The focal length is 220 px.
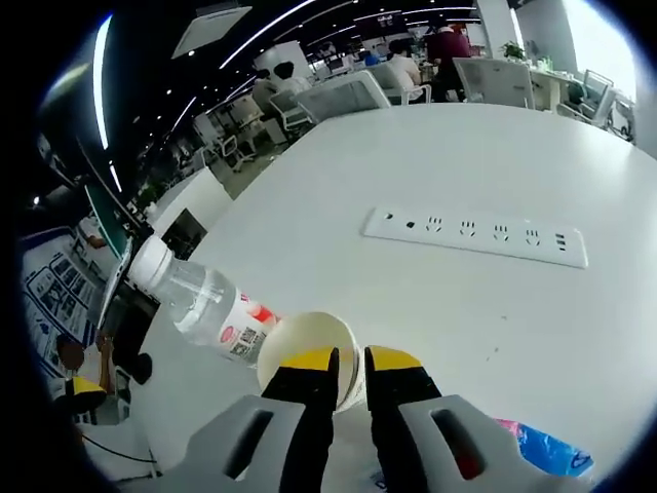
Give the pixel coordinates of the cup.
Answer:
(306, 344)

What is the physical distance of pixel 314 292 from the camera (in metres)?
0.27

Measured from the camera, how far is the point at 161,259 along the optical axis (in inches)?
3.85

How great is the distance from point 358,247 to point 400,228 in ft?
0.20

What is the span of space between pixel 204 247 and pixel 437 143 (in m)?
0.61

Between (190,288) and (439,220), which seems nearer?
(190,288)

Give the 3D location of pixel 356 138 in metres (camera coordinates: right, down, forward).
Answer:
(0.032, -0.316, 0.555)

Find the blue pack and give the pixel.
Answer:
[544,449]

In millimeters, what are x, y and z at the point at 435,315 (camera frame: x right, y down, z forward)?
(90, 66, 197)

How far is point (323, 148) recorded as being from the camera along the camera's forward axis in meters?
0.58

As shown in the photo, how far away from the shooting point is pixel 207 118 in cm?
345.3

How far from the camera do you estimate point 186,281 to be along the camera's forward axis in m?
0.11

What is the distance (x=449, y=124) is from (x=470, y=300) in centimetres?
48.2

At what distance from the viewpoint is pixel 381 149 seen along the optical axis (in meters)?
0.46

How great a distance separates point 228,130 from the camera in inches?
145.03

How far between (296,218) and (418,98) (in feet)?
6.64

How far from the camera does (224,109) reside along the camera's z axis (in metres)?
3.50

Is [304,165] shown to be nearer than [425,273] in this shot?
No

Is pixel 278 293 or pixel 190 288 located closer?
pixel 190 288
